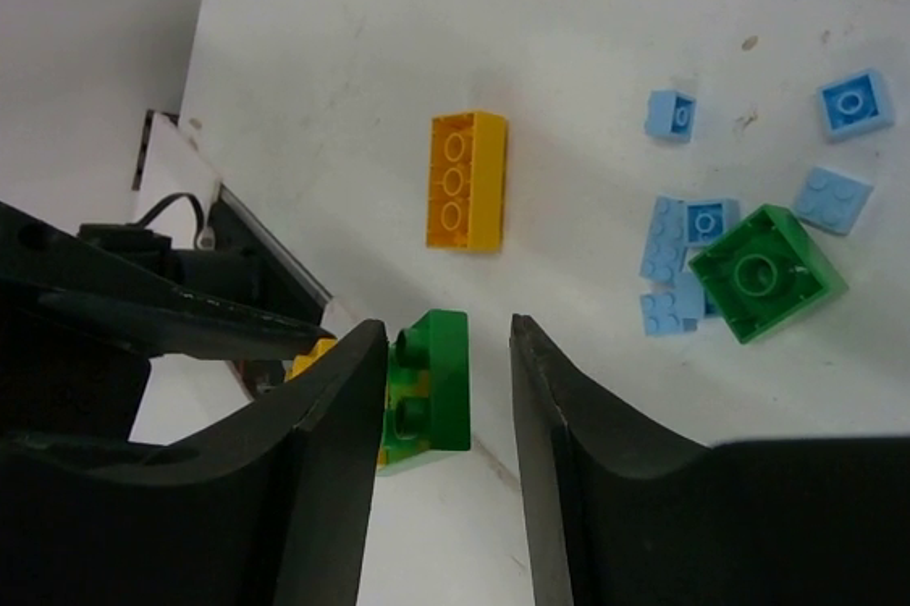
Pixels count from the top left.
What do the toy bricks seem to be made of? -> They seem to be made of plastic.
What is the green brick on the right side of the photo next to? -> It is next to several light blue bricks.
Figure out the length of the orange brick at (467,178). Answer in centimeters. Answer in a sentence. -> At full length, the orange brick at (467,178) measures close to 6.3 centimeters.
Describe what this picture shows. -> Black gripper fingers are in the foreground, with yellow, green and light blue toy building bricks around them and a pale surface behind.
Is the orange brick at (467,178) more than 5.2 centimeters in width? -> No
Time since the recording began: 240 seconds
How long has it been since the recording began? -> 240 seconds
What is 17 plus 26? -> 43
